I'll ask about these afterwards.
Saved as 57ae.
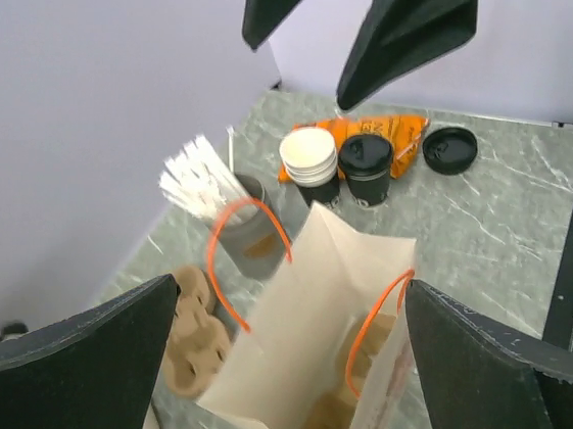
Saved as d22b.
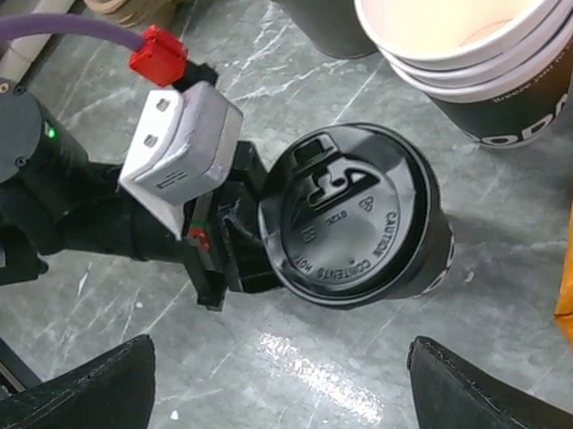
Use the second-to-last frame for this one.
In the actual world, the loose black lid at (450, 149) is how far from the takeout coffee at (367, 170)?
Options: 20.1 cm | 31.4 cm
20.1 cm

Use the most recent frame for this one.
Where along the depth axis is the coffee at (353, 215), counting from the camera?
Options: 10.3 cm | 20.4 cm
20.4 cm

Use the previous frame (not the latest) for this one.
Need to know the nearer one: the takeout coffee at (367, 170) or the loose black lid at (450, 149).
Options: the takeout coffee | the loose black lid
the takeout coffee

